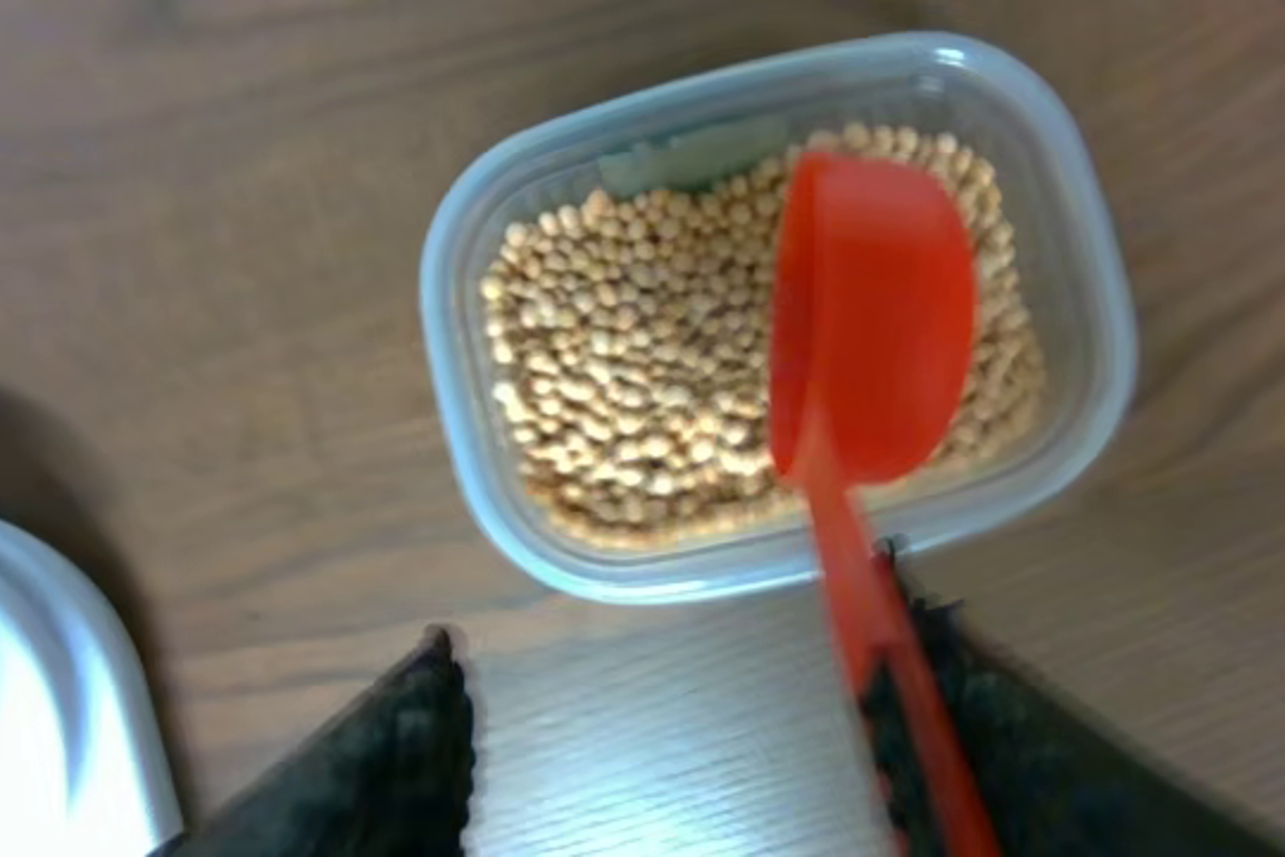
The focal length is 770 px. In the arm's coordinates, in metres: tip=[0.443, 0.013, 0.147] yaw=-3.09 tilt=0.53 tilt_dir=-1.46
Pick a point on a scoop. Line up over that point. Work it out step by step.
Scoop: pixel (876, 260)
Going straight down, the gripper lands at: (683, 616)
Offset right in the picture ≈ 0.038 m
Offset up in the picture ≈ 0.073 m
Picture right, in the arm's axes = (cos(yaw), sin(yaw)) = (cos(-3.09), sin(-3.09)) = (-0.999, -0.052)
Picture up, in the arm's axes = (-sin(yaw), cos(yaw)) = (0.052, -0.999)
Move = offset right × picture right + offset up × picture up = 0.038 × (-0.999, -0.052) + 0.073 × (0.052, -0.999) = (-0.034, -0.075) m
New position = tip + move = (0.443, 0.013) + (-0.034, -0.075) = (0.409, -0.062) m
Distance to move = √((-0.034)² + (-0.075)²) = 0.082 m
Lined up before the move (within 0.02 m)? 0.082 ≥ 0.02, so no
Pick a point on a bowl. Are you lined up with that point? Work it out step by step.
Bowl: pixel (674, 134)
Going straight down, the gripper lands at: (683, 616)
Offset right in the picture ≈ -0.004 m
Offset up in the picture ≈ 0.114 m
Picture right, in the arm's axes = (cos(yaw), sin(yaw)) = (cos(-3.09), sin(-3.09)) = (-0.999, -0.052)
Picture up, in the arm's axes = (-sin(yaw), cos(yaw)) = (0.052, -0.999)
Move = offset right × picture right + offset up × picture up = -0.004 × (-0.999, -0.052) + 0.114 × (0.052, -0.999) = (0.010, -0.114) m
New position = tip + move = (0.443, 0.013) + (0.010, -0.114) = (0.453, -0.101) m
Distance to move = √(0.010² + (-0.114)²) = 0.114 m
Lined up (within 0.02 m)? 0.114 ≥ 0.02, so no
